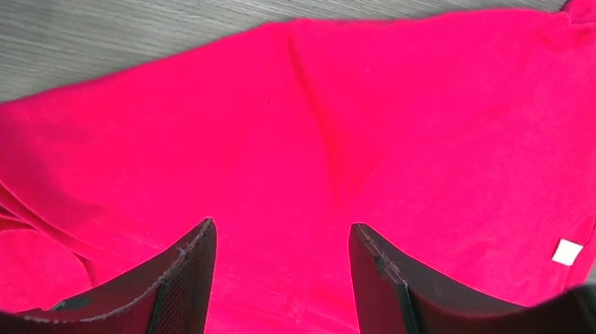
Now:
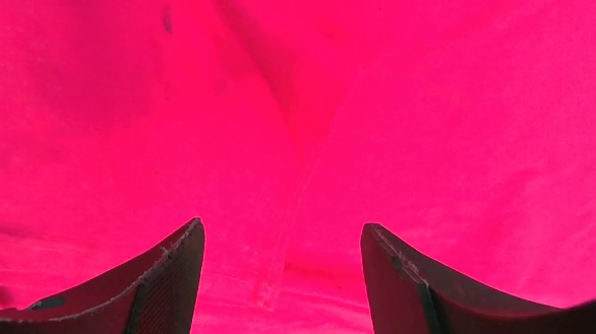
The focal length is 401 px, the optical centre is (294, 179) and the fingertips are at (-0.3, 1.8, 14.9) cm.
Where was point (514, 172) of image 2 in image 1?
[474, 242]
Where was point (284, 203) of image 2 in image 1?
[317, 238]
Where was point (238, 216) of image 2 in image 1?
[282, 243]
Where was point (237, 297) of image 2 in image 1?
[273, 308]
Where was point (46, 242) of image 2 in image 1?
[147, 237]
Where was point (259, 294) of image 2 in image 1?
[291, 307]
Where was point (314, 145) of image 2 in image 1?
[345, 199]
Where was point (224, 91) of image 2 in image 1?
[295, 148]
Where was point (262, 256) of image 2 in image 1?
[295, 277]
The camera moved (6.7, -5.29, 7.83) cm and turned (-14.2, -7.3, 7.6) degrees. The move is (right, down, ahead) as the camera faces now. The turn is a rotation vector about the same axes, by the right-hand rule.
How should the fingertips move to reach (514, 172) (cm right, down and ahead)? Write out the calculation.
In image 1: (474, 242)
Lens distortion: small
Without the rotation = (474, 242) rotated by (14.2, 7.3, -7.6) degrees = (540, 113)
Disparity in y = 113 - 172 = -59 px
Pixels from centre = 113 - 179 = -66 px
Depth = (focal length * move down - pixels from centre * move ahead) / disparity = (401 * (-5.29) - (-66) * 7.83) / (-59) = (-2121.29 - (-516.78)) / (-59) = -1604.51 / (-59) = 27.2 cm
Right of the camera = (x - centre x) * depth / focal length = (514 - 294) * 27.2 / 401 = 14.9 cm
Down from the camera = (y - centre y) * depth / focal length = (172 - 179) * 27.2 / 401 = -0.5 cm
From the fingertips = (right, down, depth) - fingertips = (14.9, -0.5, 27.2) - (-0.3, 1.8, 14.9) = (15.2, -2.3, 12.3) cm
Would closing now pinch that exact spot? no
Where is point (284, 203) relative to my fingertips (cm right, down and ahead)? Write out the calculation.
In image 1: (317, 238)
Lens distortion: small
Without the rotation = (317, 238) rotated by (14.2, 7.3, -7.6) degrees = (370, 131)
Disparity in x = 370 - 284 = 86 px
Pixels from centre = 370 - 294 = 76 px
Depth = (focal length * move right - pixels from centre * move ahead) / disparity = (401 * 6.7 - 76 * 7.83) / 86 = (2686.7 - 595.08) / 86 = 2091.62 / 86 = 24.3 cm
Right of the camera = (x - centre x) * depth / focal length = (284 - 294) * 24.3 / 401 = -0.6 cm
Down from the camera = (y - centre y) * depth / focal length = (203 - 179) * 24.3 / 401 = 1.5 cm
From the fingertips = (right, down, depth) - fingertips = (-0.6, 1.5, 24.3) - (-0.3, 1.8, 14.9) = (-0.3, -0.3, 9.4) cm
Would closing now pinch that exact spot? no
